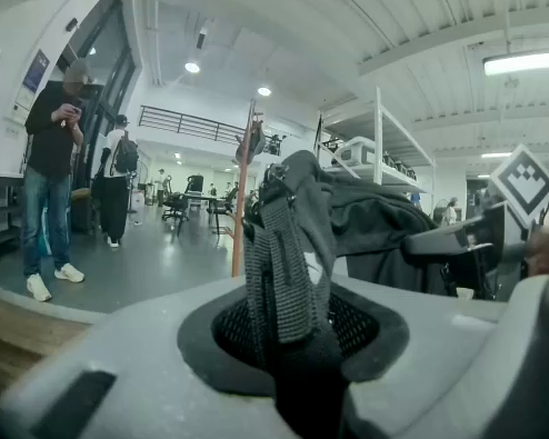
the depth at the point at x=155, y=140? 472.1 centimeters
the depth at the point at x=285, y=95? 548.4 centimeters
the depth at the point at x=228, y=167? 641.6 centimeters
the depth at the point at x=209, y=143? 571.6 centimeters
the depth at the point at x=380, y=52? 106.7 centimeters
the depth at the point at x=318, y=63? 127.9 centimeters
